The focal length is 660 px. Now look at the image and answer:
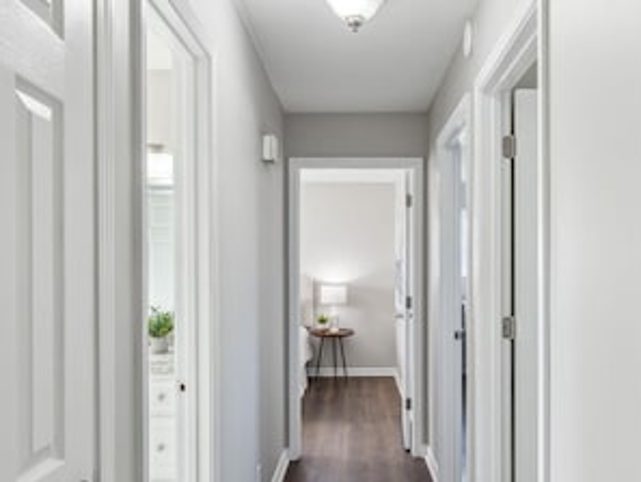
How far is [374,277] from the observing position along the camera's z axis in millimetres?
8472

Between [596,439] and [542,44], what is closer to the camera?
[596,439]

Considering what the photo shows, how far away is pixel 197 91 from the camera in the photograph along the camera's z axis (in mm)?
2344

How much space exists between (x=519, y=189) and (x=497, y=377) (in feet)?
2.54

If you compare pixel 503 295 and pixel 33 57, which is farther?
pixel 503 295

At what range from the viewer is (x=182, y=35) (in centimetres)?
215

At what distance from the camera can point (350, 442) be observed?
16.6ft

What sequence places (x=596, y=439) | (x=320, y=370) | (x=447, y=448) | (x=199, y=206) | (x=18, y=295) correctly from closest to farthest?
(x=18, y=295), (x=596, y=439), (x=199, y=206), (x=447, y=448), (x=320, y=370)

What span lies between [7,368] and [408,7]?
246 cm

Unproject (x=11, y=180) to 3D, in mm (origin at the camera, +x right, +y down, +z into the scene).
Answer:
(-441, -83, 1001)

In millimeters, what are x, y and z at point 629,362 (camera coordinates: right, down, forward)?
(583, 228, 1182)

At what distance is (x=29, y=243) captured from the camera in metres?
1.05

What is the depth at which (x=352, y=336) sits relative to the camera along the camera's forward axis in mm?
8363

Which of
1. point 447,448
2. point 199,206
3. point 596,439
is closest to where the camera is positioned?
point 596,439

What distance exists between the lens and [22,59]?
104cm

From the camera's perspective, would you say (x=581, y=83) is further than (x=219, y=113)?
No

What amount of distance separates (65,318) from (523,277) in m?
1.94

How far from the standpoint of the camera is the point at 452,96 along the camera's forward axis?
3553 mm

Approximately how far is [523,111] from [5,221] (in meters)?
2.20

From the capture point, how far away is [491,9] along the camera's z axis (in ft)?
8.33

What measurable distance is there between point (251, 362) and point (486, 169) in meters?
1.43

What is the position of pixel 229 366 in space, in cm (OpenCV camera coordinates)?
(-35, 49, 258)

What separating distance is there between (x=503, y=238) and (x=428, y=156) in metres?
2.10
